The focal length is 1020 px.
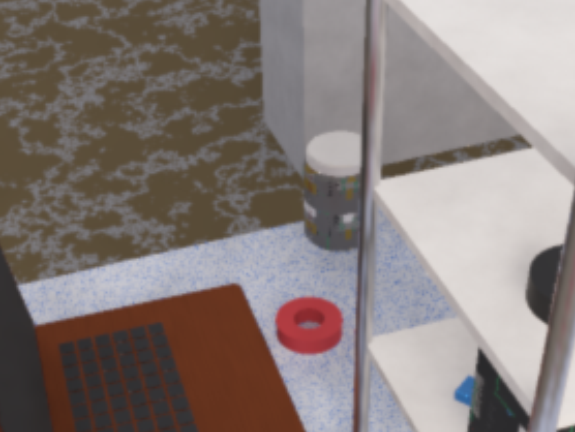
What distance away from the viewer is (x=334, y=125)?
2560mm

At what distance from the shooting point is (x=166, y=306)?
108.8 cm

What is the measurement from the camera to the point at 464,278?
0.647 metres

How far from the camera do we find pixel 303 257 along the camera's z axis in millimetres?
1173

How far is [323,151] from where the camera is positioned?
3.720 ft

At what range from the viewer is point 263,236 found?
1.207 m

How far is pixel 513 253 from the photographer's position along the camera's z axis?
0.667 meters
